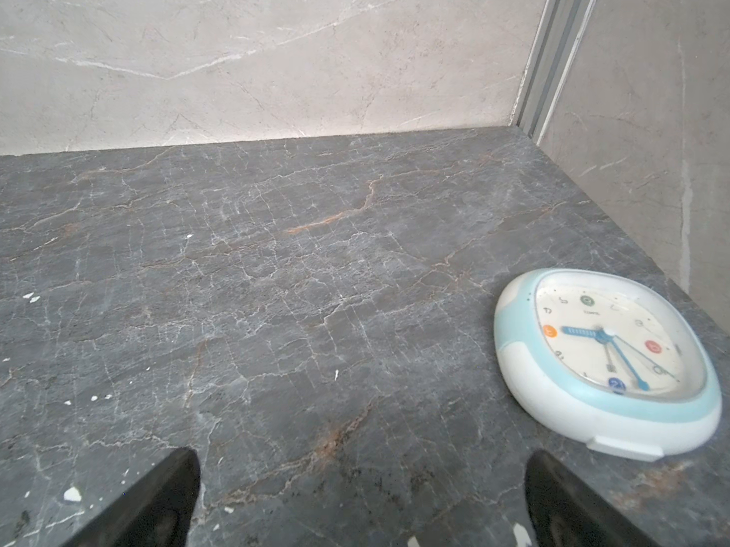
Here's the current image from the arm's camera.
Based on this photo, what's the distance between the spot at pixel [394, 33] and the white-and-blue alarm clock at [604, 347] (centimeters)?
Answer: Roughly 36.5 centimeters.
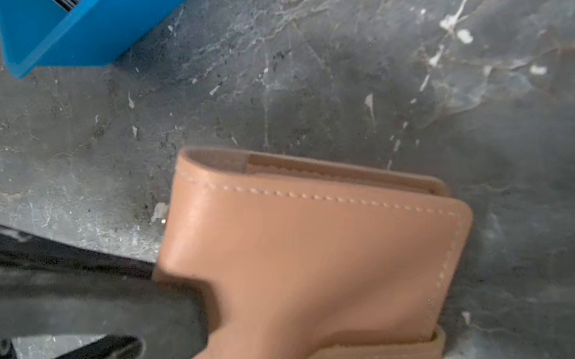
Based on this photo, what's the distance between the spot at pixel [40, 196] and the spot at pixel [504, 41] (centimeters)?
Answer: Roughly 25.3 centimeters.
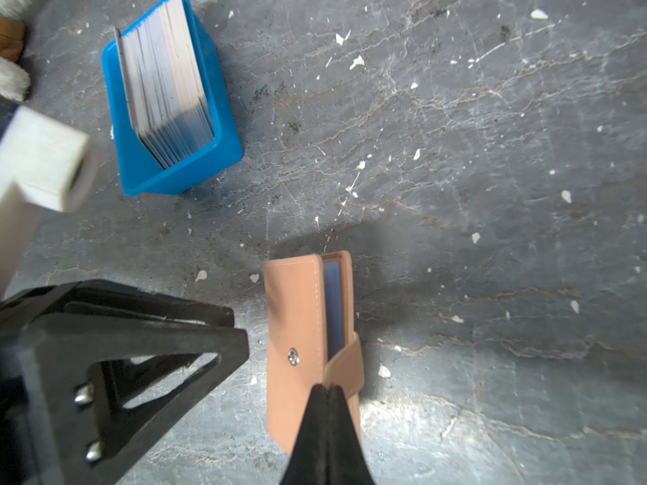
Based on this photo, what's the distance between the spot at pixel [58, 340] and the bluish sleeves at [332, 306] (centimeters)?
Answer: Roughly 10.3 centimeters.
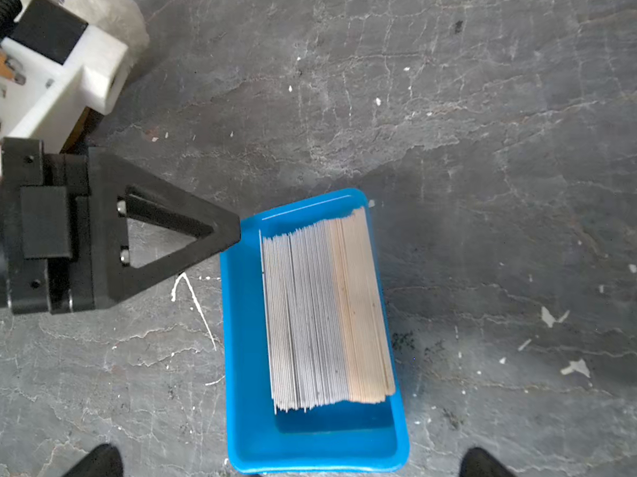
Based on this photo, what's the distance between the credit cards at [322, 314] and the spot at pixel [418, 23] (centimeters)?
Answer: Roughly 20.4 centimeters.
